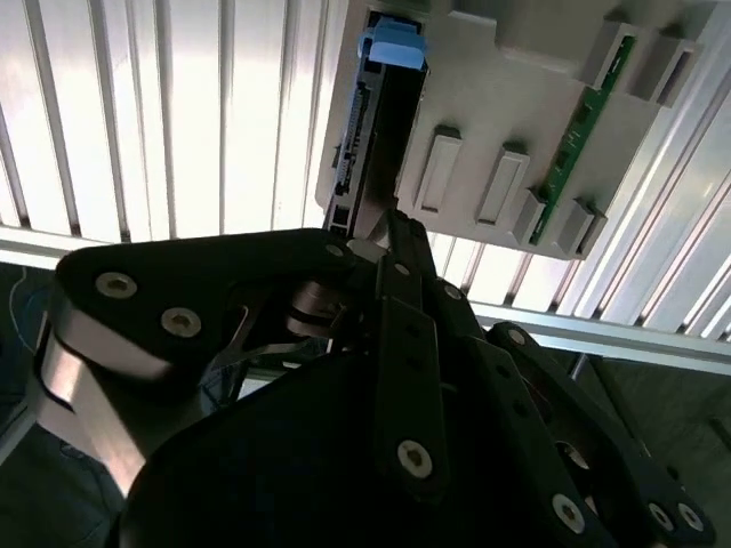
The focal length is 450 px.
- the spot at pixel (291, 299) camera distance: 10.8 cm
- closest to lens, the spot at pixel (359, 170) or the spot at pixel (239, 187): the spot at pixel (359, 170)
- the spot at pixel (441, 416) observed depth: 7.6 cm
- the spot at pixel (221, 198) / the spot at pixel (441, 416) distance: 30.1 cm
